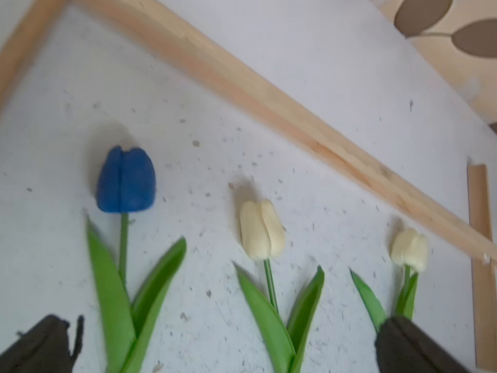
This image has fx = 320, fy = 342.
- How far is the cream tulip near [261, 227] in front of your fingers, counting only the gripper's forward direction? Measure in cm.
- About 13.1 centimeters
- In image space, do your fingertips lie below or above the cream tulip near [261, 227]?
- Below
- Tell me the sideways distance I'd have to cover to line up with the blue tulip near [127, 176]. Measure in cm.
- 6.1 centimeters left
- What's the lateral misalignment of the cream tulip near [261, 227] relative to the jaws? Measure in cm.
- 2.7 centimeters right
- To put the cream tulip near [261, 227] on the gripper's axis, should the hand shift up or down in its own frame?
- Down
